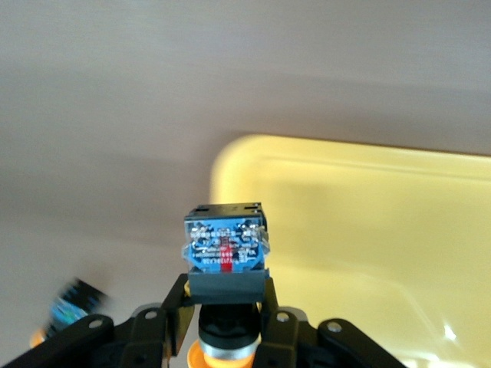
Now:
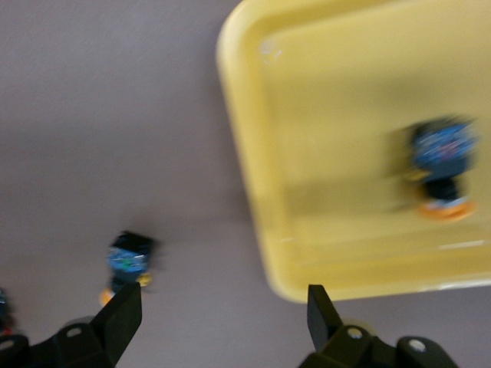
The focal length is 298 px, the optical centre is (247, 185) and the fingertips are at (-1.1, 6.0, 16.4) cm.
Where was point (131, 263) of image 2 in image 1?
[72, 315]
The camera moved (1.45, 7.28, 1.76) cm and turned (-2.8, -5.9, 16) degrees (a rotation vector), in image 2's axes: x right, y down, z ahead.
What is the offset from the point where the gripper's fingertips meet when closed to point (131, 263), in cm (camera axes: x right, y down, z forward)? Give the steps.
Match in image 1: (72, 315)
Lens distortion: small
Without the rotation = (72, 315) rotated by (2.8, 5.9, -16) degrees = (151, 329)
Shift in y = 329 − 263 = 66 px
Pixels from centre = 329 − 185 = 144 px
Depth = (focal length × move down − pixels from centre × move ahead) ÷ shift = (298 × 7.28 − 144 × 1.76) ÷ 66 = (2169.44 − 253.44) ÷ 66 = 1916 ÷ 66 = 29.0 cm
Right of the camera = (x − centre x) × depth ÷ focal length = (131 − 247) × 29.0 ÷ 298 = -11.3 cm
Down from the camera = (y − centre y) × depth ÷ focal length = (263 − 185) × 29.0 ÷ 298 = 7.6 cm
From the fingertips = (right, down, depth) − fingertips = (-11.3, 7.6, 29.0) − (-1.1, 6.0, 16.4) = (-10.2, 1.6, 12.6) cm
Between the fingers? no
